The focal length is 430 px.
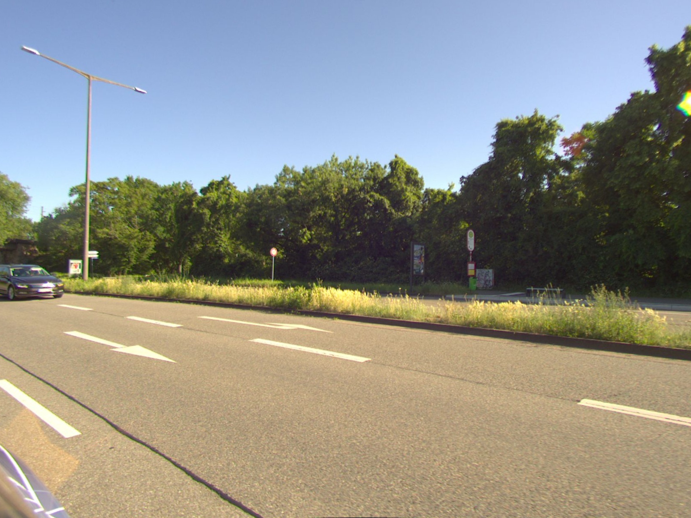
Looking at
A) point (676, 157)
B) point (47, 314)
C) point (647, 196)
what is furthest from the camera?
point (676, 157)

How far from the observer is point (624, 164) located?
25.5 metres

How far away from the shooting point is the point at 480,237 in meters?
30.0

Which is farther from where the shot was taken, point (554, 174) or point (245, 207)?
point (245, 207)

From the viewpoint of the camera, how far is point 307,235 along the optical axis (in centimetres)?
4218

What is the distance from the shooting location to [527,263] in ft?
87.3

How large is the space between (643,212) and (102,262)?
70576 millimetres

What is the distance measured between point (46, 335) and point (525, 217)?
25945 millimetres

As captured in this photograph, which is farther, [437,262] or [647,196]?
[437,262]

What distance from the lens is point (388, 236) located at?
36920mm

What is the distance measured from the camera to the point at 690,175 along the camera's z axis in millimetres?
20965

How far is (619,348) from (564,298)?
64.8 ft

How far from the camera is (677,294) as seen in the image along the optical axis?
22.0 metres

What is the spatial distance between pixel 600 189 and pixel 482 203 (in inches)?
291

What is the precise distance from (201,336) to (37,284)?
14.6 m

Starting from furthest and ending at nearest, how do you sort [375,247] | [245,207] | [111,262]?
[111,262] > [245,207] > [375,247]

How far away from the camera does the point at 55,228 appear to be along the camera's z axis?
75.9 metres

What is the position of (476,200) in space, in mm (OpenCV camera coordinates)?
(9001, -3892, 29120)

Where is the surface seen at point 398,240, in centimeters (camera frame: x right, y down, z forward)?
(466, -159, 3744)

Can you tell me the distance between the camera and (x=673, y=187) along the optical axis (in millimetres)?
21010

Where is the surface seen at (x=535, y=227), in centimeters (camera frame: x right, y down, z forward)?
(1255, -202, 2792)

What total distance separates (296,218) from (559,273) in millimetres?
20697

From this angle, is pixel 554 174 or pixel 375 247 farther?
pixel 375 247
